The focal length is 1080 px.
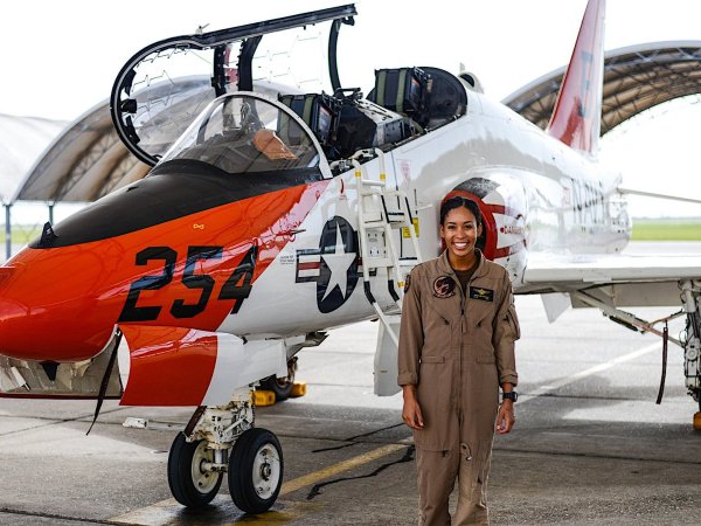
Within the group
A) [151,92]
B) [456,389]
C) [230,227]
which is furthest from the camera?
[151,92]

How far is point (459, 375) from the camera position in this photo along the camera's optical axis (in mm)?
4622

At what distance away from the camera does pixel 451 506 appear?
648cm

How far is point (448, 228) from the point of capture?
4.77 m

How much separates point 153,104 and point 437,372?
4328mm

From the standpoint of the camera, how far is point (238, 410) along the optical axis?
6.27 meters

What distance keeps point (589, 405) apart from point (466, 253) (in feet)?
20.8

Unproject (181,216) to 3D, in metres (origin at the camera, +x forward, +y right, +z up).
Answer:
(5.83, -0.91, 0.25)

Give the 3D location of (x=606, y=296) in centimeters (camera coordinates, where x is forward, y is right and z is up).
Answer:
(1050, 247, -32)

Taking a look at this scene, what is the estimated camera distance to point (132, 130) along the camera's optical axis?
813 cm

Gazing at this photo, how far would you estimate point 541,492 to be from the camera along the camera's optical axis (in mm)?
6848

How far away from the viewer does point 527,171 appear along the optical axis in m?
9.70

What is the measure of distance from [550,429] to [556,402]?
155 centimetres

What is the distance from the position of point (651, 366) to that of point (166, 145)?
305 inches

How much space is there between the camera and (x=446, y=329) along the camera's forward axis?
4633mm

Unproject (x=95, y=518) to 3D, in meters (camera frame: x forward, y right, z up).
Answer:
(6.15, -1.45, -1.45)

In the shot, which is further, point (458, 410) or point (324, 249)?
point (324, 249)

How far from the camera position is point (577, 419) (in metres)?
9.83

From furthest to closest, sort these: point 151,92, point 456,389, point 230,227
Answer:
point 151,92 > point 230,227 > point 456,389

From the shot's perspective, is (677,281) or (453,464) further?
(677,281)

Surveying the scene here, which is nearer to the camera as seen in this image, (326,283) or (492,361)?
(492,361)

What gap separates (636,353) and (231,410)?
10.0 metres

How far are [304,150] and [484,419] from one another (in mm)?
2709
